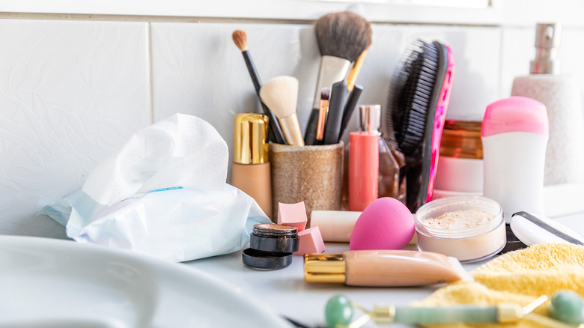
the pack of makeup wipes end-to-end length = 18.2 centimeters
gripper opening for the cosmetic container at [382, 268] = 2.9 centimeters
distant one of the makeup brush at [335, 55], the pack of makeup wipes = The makeup brush
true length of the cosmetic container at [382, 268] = 13.0 centimeters
